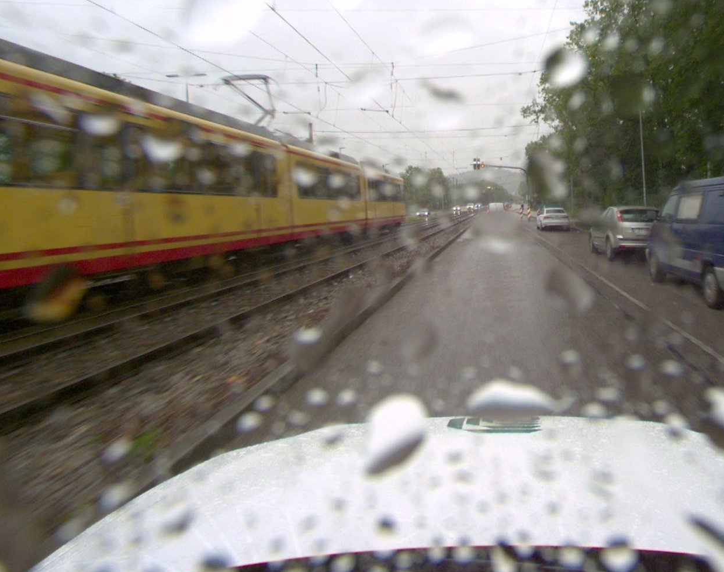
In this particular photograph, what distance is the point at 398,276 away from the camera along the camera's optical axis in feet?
38.0

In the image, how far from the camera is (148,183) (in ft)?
39.2

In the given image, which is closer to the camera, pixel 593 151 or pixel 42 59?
pixel 42 59

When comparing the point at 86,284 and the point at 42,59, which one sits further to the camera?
the point at 86,284

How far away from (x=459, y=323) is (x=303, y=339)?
6.75 ft

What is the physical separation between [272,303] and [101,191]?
315 cm

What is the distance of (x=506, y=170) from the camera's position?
5584 centimetres

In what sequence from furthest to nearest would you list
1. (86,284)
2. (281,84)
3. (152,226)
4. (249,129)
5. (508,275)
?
(281,84) → (249,129) → (508,275) → (152,226) → (86,284)

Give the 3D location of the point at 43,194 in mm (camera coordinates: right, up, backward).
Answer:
(-4127, 1284, -8644)

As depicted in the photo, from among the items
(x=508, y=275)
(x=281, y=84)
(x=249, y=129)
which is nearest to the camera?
(x=508, y=275)

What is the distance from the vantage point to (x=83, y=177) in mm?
10205

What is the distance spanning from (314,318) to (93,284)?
443cm

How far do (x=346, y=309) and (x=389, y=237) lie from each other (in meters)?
21.8

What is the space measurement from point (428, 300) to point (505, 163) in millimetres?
50028

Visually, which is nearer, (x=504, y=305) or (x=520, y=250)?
(x=504, y=305)

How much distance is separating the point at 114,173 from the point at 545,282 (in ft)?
25.1

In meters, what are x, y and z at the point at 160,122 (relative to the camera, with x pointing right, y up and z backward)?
(-3.58, 3.03, -11.18)

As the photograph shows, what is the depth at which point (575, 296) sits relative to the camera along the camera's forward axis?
8966 mm

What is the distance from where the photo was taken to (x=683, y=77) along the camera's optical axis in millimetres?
19666

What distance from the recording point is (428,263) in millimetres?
15086

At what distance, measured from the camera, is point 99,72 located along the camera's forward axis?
9.88 m

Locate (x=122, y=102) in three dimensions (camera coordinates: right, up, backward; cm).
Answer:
(-383, 305, -1014)

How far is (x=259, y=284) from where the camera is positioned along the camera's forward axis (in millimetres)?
12306
